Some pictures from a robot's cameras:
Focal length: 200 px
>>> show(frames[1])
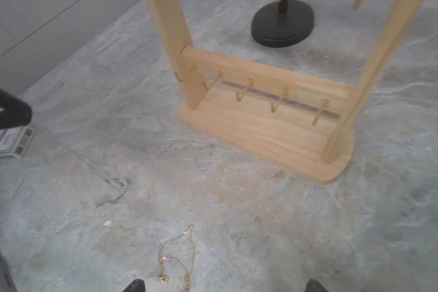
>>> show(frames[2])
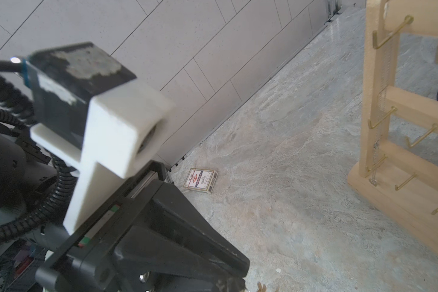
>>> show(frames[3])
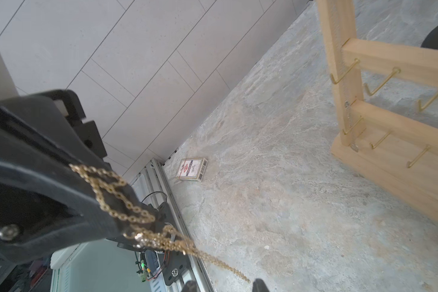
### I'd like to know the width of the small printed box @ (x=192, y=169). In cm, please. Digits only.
6.3

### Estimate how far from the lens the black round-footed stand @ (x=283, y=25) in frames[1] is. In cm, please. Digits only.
37.4

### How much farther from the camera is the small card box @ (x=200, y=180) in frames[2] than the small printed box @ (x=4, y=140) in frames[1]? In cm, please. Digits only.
18.2

